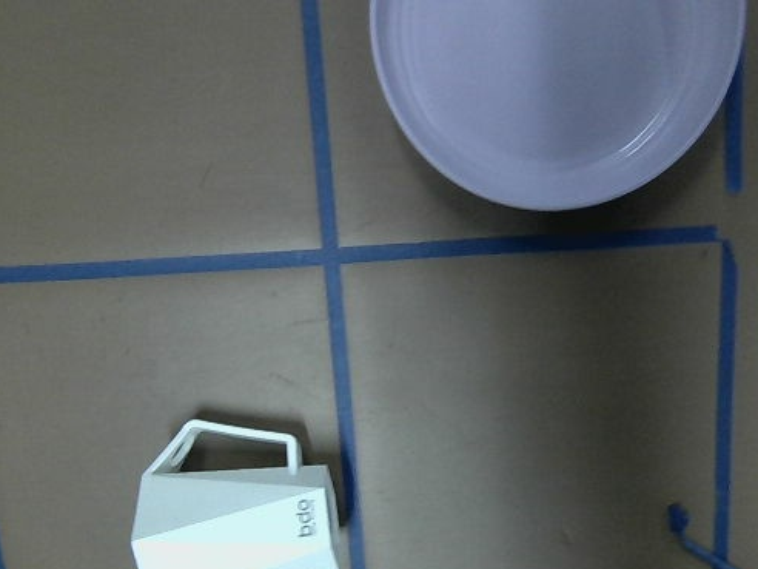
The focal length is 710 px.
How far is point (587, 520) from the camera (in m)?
0.467
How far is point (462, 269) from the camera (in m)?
0.428
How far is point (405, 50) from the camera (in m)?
0.386
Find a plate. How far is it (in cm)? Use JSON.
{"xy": [543, 104], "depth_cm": 40.3}
